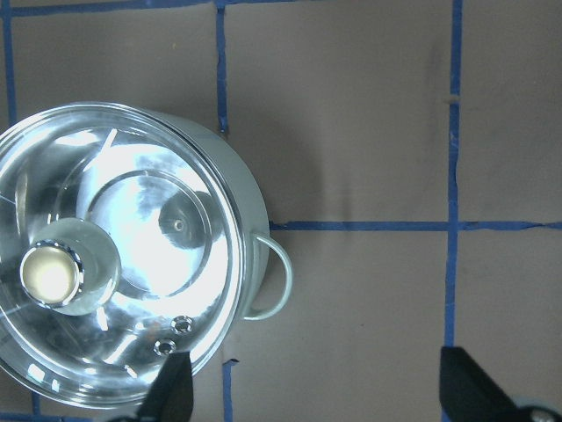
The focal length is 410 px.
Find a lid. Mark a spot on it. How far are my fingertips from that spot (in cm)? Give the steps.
Where the fingertips would meet: pixel (312, 358), depth ≈ 16.0 cm
Lid: pixel (89, 169), depth ≈ 40.3 cm
Forward = object depth - fingertip depth = 40.3 - 16.0 = 24.3 cm
Right of the fingertips ≈ -20.3 cm
Down from the fingertips ≈ -9.9 cm
Total distance = √(forward² + right² + down²) = √(24.3² + (-20.3)² + (-9.9)²) = 33.2 cm
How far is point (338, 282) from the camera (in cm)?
44.6
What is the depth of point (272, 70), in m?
0.430
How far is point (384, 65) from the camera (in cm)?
41.9
